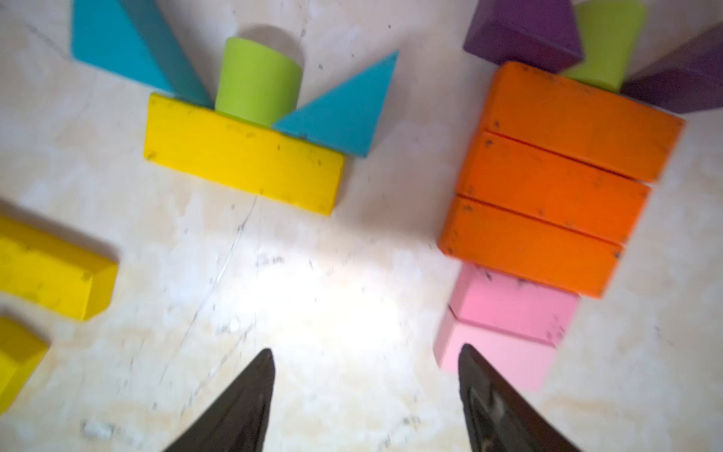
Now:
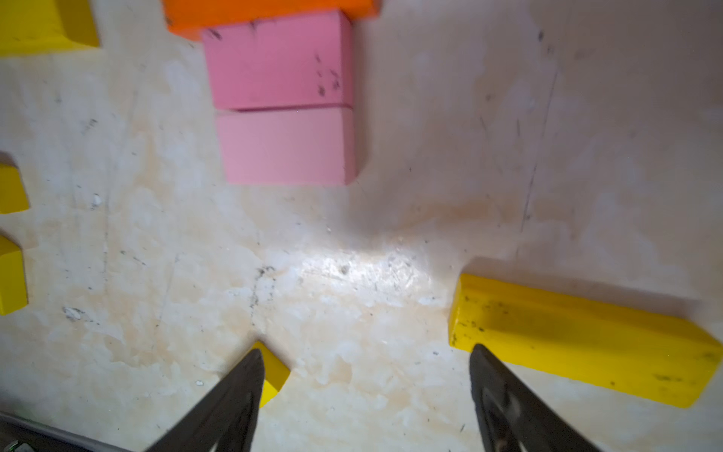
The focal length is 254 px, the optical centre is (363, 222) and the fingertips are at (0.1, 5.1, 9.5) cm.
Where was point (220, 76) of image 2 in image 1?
[475, 300]
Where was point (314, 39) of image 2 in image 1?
[558, 306]
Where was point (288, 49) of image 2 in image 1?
[538, 304]
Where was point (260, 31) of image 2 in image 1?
[524, 288]
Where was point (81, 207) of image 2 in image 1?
[201, 326]
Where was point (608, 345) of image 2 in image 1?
out of view
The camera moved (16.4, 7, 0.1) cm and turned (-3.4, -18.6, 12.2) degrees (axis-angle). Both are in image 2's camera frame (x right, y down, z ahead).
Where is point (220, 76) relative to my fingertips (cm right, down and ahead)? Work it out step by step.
Match in image 1: (475, 300)
Lens distortion: small
With the camera's turn undone = (475, 300) rotated by (3.4, 18.6, -12.2) degrees = (609, 260)
Shift in x = 609 - 220 = 389 px
Pixels from centre = 609 - 363 = 246 px
Depth = (focal length × move right - pixels from centre × move ahead) / shift = (254 × 16.4 - 246 × 0.1) / 389 = (4165.6 - 24.6) / 389 = 4141 / 389 = 10.6 cm
Right of the camera ≈ -6.0 cm
Down from the camera ≈ -5.7 cm
From the fingertips = (right, down, depth) - fingertips = (-6.0, -5.7, 10.6) - (0.1, 5.1, 9.5) = (-6.1, -10.8, 1.1) cm
Between the fingers? no
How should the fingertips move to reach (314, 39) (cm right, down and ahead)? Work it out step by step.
Match in image 1: (558, 306)
Lens distortion: small
With the camera's turn undone = (558, 306) rotated by (3.4, 18.6, -12.2) degrees = (756, 250)
Shift in x = 756 - 314 = 442 px
Pixels from centre = 756 - 363 = 393 px
Depth = (focal length × move right - pixels from centre × move ahead) / shift = (254 × 16.4 - 393 × 0.1) / 442 = (4165.6 - 39.3) / 442 = 4126.3 / 442 = 9.3 cm
Right of the camera ≈ -1.8 cm
Down from the camera ≈ -6.3 cm
From the fingertips = (right, down, depth) - fingertips = (-1.8, -6.3, 9.3) - (0.1, 5.1, 9.5) = (-1.9, -11.4, -0.2) cm
Between the fingers? no
